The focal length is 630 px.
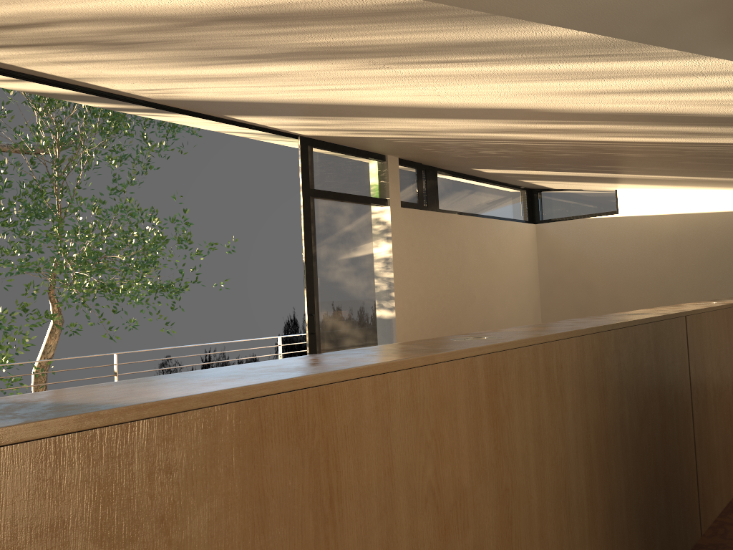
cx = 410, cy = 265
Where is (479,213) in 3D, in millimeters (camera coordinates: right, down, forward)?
(811, -621, 7493)

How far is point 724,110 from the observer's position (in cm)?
327

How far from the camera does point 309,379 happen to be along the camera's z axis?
41.6 inches

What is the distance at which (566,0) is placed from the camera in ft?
6.71

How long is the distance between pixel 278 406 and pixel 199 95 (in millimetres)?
3346

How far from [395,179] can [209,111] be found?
2.16 m

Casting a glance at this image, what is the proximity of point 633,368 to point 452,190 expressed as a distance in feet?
16.4

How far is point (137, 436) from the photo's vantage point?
821 millimetres

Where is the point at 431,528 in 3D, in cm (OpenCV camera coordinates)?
(4, 53, 128)

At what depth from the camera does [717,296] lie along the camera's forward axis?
700 cm

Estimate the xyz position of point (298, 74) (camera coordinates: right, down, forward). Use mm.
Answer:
(-566, -959, 3184)

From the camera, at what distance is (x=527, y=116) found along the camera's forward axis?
12.4 feet

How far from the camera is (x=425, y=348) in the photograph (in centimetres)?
149

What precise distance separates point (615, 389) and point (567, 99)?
1.75m

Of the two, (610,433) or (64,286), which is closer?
(610,433)

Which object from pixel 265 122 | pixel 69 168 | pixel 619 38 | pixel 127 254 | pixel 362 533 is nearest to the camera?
pixel 362 533

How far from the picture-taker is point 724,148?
172 inches

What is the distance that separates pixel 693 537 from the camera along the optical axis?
2.64 m

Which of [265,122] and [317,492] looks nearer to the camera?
[317,492]

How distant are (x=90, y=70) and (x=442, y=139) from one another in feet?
8.07

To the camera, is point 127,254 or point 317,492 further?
point 127,254

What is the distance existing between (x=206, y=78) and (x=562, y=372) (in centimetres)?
259

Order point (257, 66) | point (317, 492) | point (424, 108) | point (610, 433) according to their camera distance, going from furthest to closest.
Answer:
point (424, 108)
point (257, 66)
point (610, 433)
point (317, 492)
